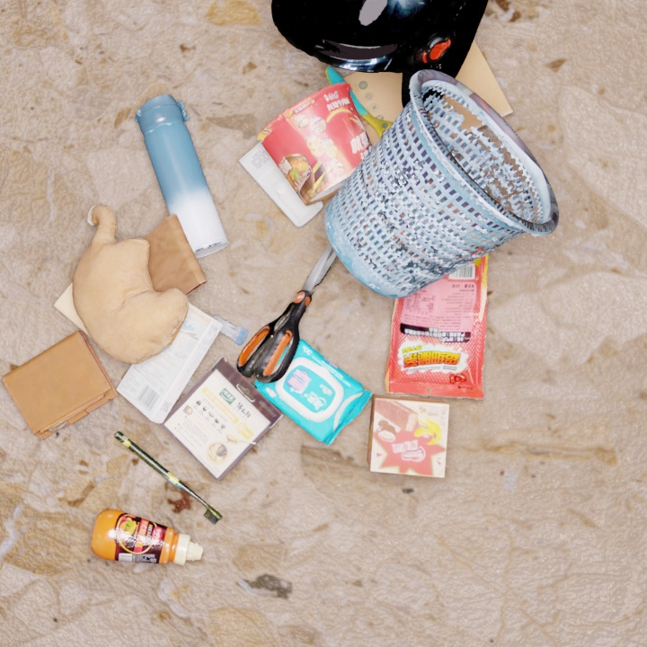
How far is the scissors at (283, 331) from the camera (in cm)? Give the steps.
Edges: (336, 256), (238, 371)
Actual size across the line of sight ~ 20.0 cm
Apparent size = sqrt((336 - 238)**2 + (371 - 256)**2) = 151 px
Focal length ~ 820 px
Distance = focal length * actual size / apparent size = 820 * 20.0 / 151 = 108.6 cm
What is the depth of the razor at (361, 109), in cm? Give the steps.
Edges: (326, 71), (386, 130)
Actual size across the line of sight ~ 11.1 cm
Apparent size = sqrt((386 - 326)**2 + (130 - 71)**2) = 84 px
Distance = focal length * actual size / apparent size = 820 * 11.1 / 84 = 108.4 cm
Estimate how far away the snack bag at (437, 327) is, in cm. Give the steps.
Edges: (476, 259), (477, 399)
Actual size across the line of sight ~ 18.2 cm
Apparent size = sqrt((477 - 476)**2 + (399 - 259)**2) = 140 px
Distance = focal length * actual size / apparent size = 820 * 18.2 / 140 = 106.6 cm
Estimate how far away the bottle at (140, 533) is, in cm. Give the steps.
Edges: (92, 532), (204, 552)
Actual size across the line of sight ~ 15.2 cm
Apparent size = sqrt((204 - 92)**2 + (552 - 532)**2) = 114 px
Distance = focal length * actual size / apparent size = 820 * 15.2 / 114 = 109.3 cm
